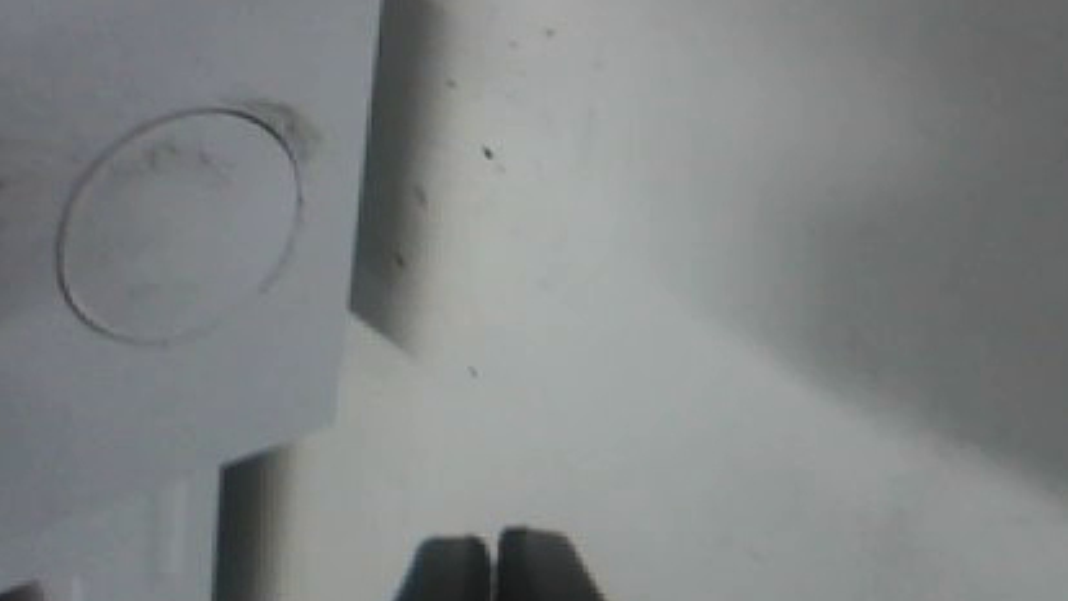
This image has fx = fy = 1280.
<question>The round button at (179, 228) less wide than 2 cm?
A. No
B. Yes</question>
<answer>A</answer>
<question>Checking: how far is the round button at (179, 228) from my camera right now?
A. 17.1 cm
B. 8.7 cm</question>
<answer>A</answer>
